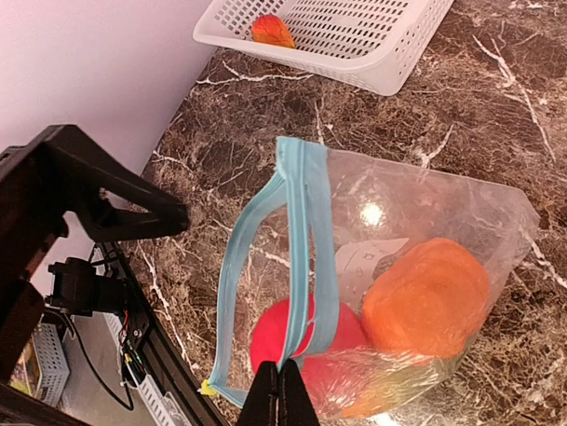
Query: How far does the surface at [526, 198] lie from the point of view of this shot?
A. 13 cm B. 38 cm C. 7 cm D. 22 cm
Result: D
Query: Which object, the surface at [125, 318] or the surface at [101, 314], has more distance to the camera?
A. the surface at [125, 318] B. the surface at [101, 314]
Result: B
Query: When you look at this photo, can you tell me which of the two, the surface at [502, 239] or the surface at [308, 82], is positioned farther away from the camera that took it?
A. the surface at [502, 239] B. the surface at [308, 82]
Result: B
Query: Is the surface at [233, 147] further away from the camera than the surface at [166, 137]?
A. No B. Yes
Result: A
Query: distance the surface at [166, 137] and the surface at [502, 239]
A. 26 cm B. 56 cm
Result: B
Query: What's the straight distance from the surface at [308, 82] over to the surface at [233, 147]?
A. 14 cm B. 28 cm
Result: A
